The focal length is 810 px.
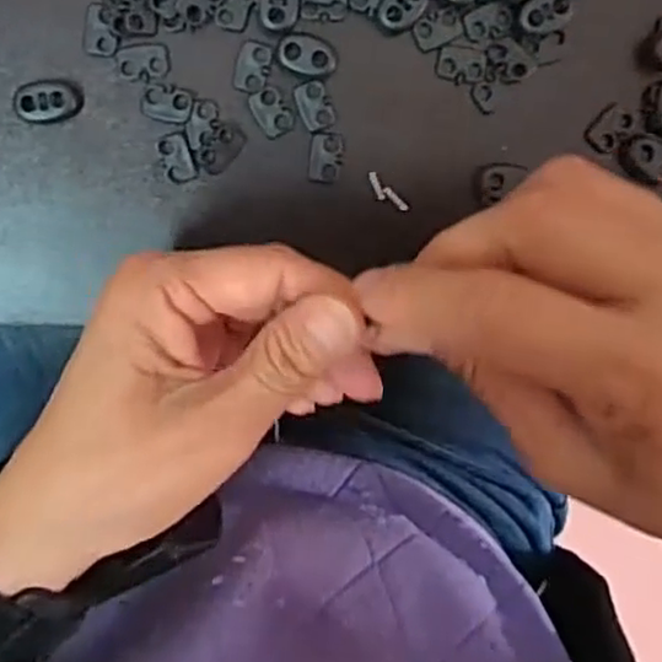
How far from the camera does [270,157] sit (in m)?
0.30

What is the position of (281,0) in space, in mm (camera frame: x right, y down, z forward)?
(-18, -120, 284)

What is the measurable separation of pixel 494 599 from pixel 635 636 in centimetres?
36.1

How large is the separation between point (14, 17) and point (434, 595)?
288 millimetres

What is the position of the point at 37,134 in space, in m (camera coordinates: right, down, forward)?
(-0.106, -0.071, 0.287)

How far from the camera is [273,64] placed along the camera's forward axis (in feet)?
0.95

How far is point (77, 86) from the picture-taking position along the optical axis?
28.6cm

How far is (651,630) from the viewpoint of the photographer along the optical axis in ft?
2.22

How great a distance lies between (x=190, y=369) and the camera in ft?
0.79

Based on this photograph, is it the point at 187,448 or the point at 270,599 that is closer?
the point at 187,448

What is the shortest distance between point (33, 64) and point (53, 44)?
10mm

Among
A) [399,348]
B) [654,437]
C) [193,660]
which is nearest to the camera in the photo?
[654,437]

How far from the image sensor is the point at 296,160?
0.30 m

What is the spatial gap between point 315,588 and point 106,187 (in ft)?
0.59

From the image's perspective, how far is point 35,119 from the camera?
0.28 metres

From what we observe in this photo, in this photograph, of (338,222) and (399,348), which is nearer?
(399,348)

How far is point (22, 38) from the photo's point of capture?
281 mm

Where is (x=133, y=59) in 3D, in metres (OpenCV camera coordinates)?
(-0.072, -0.099, 0.286)

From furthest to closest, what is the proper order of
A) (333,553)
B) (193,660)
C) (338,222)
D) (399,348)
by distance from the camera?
(333,553)
(338,222)
(193,660)
(399,348)

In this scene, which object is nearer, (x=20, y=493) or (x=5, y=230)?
(x=20, y=493)

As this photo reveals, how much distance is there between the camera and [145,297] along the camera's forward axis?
9.01 inches

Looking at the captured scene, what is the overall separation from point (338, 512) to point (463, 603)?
67 mm

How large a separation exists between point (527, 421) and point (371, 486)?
21.1 cm
